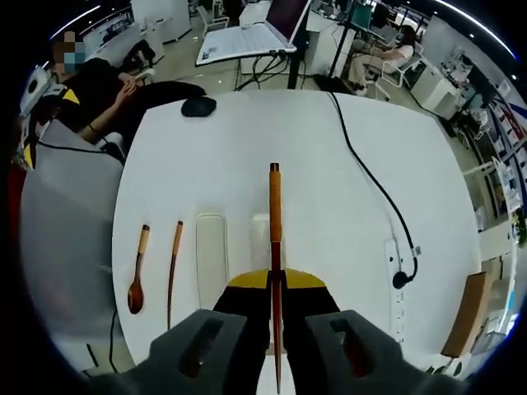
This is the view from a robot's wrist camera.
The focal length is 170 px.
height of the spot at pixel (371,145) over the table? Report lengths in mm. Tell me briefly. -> Relative to the table, the height of the spot at pixel (371,145) is 0 millimeters.
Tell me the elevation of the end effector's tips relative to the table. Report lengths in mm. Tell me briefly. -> The tool tip's height over the table is 151 millimeters.
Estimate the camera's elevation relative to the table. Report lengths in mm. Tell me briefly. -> The lens's height over the table is 289 millimeters.
